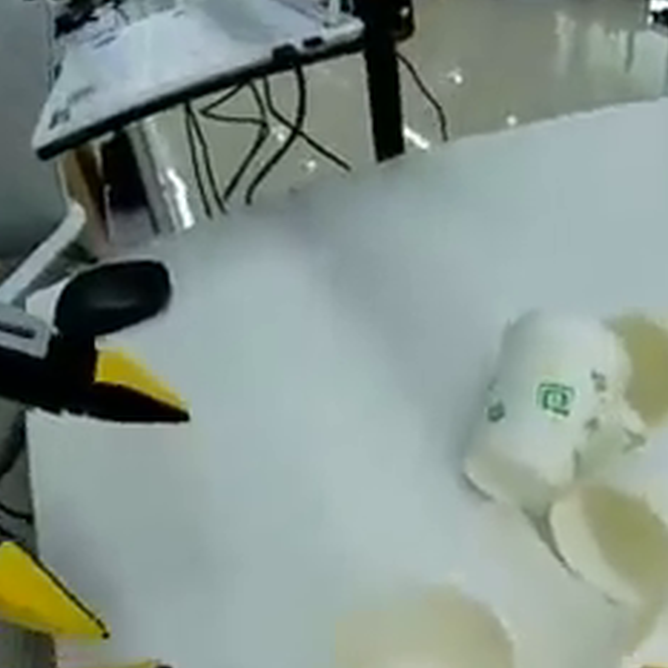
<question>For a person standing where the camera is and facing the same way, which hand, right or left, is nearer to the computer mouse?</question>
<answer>left</answer>
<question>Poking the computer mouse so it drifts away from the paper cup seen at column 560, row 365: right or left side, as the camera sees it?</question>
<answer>right</answer>
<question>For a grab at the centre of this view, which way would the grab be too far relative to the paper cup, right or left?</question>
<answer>left</answer>
